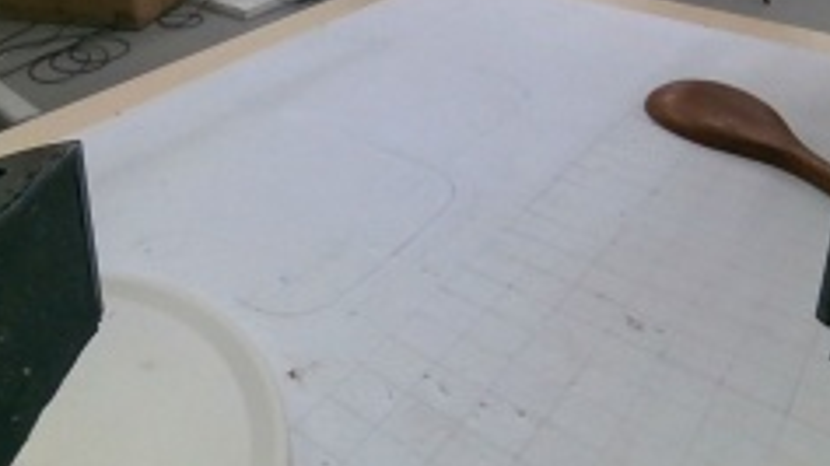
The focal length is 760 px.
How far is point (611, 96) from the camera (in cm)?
51.8
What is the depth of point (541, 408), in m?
0.285
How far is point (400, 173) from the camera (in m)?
0.431
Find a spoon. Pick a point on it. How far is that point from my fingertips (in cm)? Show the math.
Where the fingertips would meet: at (446, 182), depth ≈ 11.4 cm
Spoon: at (705, 110), depth ≈ 47.2 cm
Forward = object depth - fingertip depth = 47.2 - 11.4 = 35.8 cm
Right of the fingertips ≈ 19.2 cm
Down from the fingertips ≈ -2.1 cm
Total distance = √(forward² + right² + down²) = √(35.8² + 19.2² + (-2.1)²) = 40.7 cm
